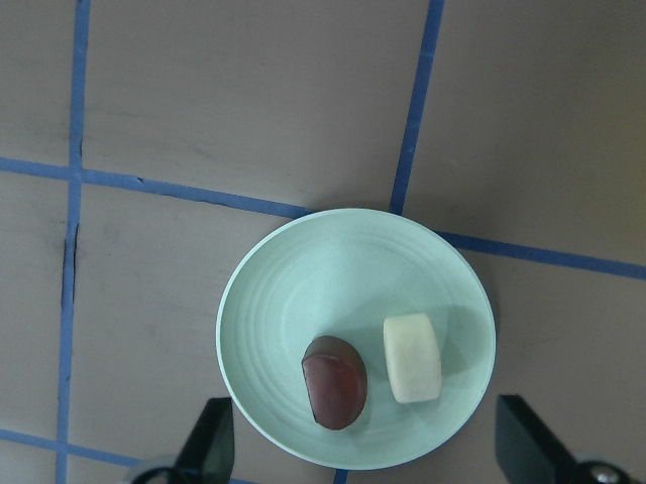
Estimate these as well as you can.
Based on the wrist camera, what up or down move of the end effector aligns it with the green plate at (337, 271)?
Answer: Should be 1.6 cm up.
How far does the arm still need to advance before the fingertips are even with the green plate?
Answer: Approx. 19.1 cm.
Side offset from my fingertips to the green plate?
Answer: It comes to 0.4 cm left.
